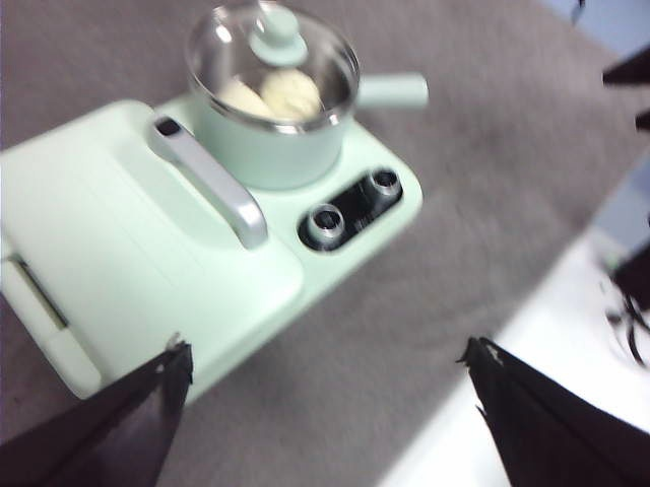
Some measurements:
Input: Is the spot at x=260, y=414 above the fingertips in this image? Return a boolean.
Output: false
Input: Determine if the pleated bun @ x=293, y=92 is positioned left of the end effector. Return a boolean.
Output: true
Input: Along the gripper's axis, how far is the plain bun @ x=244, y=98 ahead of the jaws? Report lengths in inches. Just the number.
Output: 12.9
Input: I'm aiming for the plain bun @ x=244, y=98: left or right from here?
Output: left
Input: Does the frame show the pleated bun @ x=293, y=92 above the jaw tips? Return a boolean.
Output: true
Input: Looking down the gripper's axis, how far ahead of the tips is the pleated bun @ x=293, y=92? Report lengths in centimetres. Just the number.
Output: 34.8
